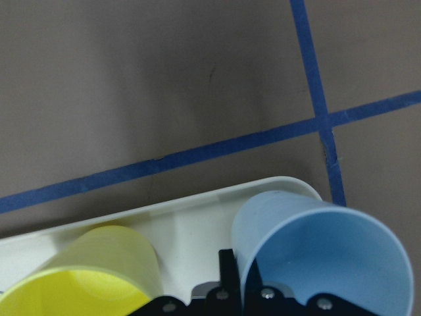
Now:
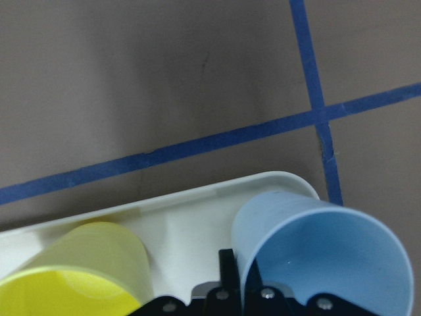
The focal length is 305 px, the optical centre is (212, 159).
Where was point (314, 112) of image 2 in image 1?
[318, 119]
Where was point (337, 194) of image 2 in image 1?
[340, 198]
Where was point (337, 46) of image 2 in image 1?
[340, 55]
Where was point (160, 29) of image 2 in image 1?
[169, 41]
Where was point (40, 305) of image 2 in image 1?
[56, 305]
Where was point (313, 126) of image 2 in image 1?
[317, 132]
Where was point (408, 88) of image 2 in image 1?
[409, 95]
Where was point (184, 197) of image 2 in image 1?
[192, 201]
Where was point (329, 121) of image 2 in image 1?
[333, 128]
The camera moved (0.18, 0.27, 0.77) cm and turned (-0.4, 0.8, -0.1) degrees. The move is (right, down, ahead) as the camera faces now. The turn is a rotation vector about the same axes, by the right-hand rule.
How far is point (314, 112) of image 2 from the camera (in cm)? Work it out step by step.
Same point in image 1: (318, 119)
Lens distortion: small
Corrected for the turn = (318, 119) rotated by (0.4, -0.8, 0.1) degrees = (313, 117)
Disparity in y = 117 - 112 = 5 px, too small to triangulate
Estimated depth ≈ 21.1 cm
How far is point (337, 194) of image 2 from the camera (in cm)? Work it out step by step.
Same point in image 1: (340, 198)
Lens distortion: small
Corrected for the turn = (340, 198) rotated by (0.4, -0.8, 0.1) degrees = (335, 196)
Disparity in x = 335 - 337 = -2 px, too small to triangulate
Estimated depth ≈ 22.1 cm
